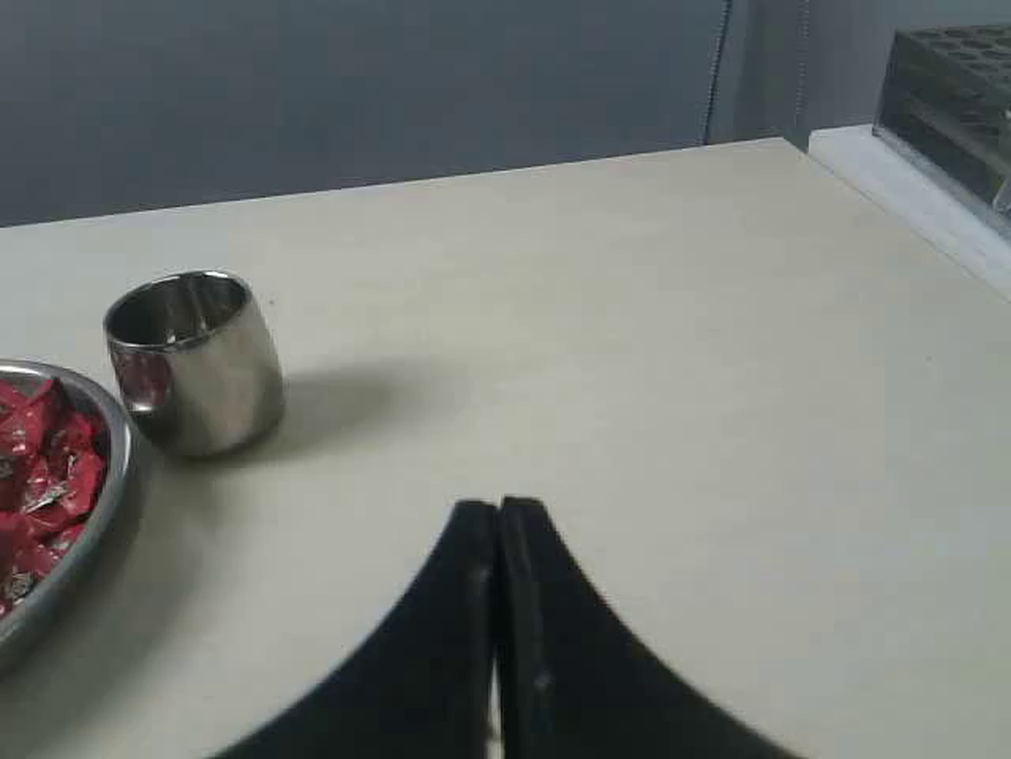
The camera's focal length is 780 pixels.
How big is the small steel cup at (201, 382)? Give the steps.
Physical size ≈ 9.4 cm
Endpoints: (167, 277), (225, 453)
Size in pixels = √((225 - 167)² + (453 - 277)²) = 185 px
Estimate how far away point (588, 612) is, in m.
0.08
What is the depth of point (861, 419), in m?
0.39
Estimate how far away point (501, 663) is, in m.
0.10
